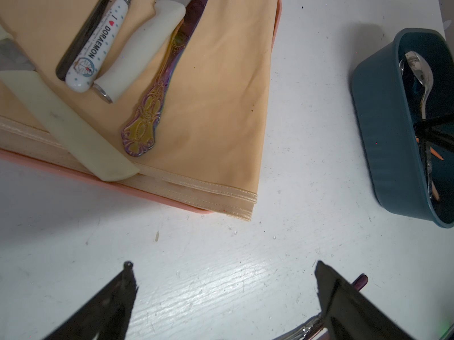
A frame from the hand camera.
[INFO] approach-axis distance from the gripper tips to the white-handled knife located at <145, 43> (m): 0.12
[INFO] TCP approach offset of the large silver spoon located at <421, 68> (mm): 246
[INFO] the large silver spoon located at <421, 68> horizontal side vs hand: right
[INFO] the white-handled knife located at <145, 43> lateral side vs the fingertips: left
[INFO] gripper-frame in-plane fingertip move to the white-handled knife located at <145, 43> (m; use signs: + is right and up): -0.07, 0.10
